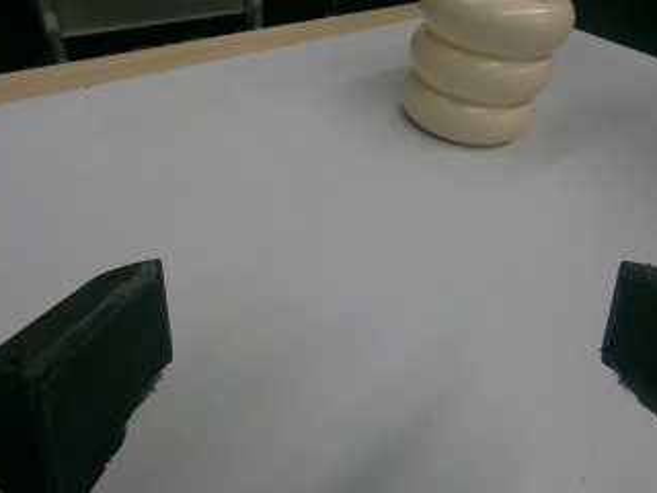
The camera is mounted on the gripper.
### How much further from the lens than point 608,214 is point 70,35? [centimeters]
around 115.6 centimetres

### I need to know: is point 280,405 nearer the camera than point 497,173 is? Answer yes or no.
yes

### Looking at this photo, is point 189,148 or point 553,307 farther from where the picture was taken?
point 189,148

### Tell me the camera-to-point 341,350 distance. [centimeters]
around 19.0 centimetres

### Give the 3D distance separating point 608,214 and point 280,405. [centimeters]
around 24.7 centimetres

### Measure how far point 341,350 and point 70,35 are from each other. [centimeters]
around 165.8 centimetres

